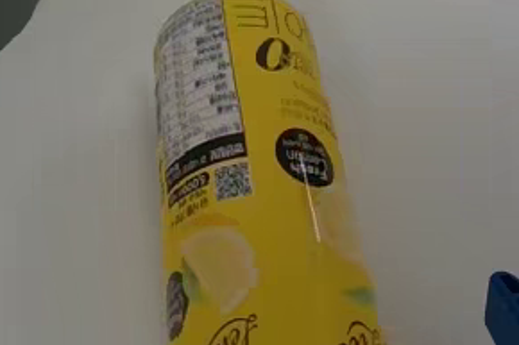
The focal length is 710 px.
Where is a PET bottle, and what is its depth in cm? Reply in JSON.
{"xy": [263, 235], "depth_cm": 19.8}
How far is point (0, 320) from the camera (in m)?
0.253
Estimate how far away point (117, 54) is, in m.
0.333
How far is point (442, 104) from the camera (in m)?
0.279
